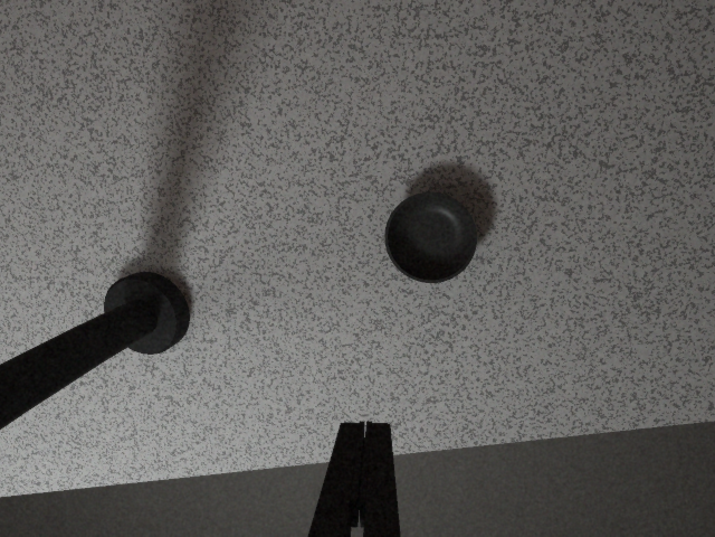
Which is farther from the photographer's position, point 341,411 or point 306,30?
point 341,411

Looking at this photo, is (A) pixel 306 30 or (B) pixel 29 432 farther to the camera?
(B) pixel 29 432

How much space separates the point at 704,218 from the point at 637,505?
124.4 centimetres

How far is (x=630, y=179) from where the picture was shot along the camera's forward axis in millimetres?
388

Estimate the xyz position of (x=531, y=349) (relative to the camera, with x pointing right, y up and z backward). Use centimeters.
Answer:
(17.2, -8.0, -44.8)

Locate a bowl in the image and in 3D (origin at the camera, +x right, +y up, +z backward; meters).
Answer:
[430, 237], at (0.070, 0.029, -0.439)

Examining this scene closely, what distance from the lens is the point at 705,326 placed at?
0.40 meters

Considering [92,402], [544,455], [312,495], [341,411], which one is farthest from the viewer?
[312,495]

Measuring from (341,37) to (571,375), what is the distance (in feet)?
1.26

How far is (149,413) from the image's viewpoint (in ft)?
1.90

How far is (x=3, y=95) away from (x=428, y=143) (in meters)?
0.44

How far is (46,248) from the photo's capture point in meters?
0.55

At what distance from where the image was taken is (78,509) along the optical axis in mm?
1779

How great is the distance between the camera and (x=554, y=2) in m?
0.37

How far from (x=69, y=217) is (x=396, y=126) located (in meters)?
0.37

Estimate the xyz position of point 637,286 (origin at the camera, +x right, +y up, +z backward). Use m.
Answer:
(0.258, -0.017, -0.409)

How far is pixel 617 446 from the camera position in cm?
123.7

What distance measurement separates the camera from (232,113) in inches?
18.06
